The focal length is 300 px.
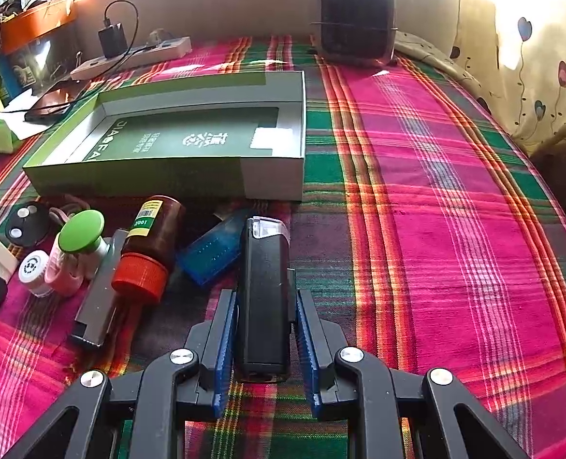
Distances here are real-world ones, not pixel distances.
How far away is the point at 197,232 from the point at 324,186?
9.1 centimetres

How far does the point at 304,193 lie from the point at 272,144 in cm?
6.3

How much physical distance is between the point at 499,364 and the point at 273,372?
12.5 centimetres

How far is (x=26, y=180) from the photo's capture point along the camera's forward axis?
0.759 ft

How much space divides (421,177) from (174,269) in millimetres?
187

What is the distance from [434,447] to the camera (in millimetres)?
48

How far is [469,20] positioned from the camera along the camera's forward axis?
0.387 meters

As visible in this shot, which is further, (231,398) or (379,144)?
(379,144)

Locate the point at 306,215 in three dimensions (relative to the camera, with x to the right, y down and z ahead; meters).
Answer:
(0.015, -0.009, 0.187)

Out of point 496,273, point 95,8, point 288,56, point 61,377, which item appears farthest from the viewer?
point 95,8

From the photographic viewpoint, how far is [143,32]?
527 millimetres

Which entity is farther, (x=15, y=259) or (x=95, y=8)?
(x=95, y=8)

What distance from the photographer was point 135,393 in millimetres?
62

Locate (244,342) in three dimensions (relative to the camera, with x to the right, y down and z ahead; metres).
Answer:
(-0.012, 0.038, 0.095)

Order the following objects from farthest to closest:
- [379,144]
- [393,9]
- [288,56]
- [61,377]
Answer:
[288,56], [393,9], [379,144], [61,377]

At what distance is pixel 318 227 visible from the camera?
0.180m

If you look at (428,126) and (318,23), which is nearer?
(428,126)

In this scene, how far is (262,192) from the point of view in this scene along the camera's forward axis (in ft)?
0.624

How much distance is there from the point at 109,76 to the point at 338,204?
49.5 centimetres

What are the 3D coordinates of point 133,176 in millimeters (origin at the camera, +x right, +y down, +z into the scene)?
(-103, -37, 185)

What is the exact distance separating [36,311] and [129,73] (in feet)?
1.469

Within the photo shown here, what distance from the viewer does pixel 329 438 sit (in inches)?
4.07

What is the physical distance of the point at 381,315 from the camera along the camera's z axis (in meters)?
0.141
